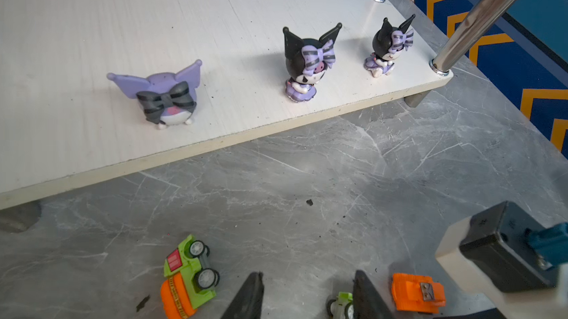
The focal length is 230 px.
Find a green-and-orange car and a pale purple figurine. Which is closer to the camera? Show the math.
Green-and-orange car: at (190, 279), depth ≈ 16.6 cm
Pale purple figurine: at (163, 100), depth ≈ 14.4 cm
Depths: 14.4 < 16.6
Answer: pale purple figurine
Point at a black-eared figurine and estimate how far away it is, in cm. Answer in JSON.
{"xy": [309, 61], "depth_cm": 17.4}
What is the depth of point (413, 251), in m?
0.251
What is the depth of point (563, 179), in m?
0.386
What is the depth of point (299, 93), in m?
0.210
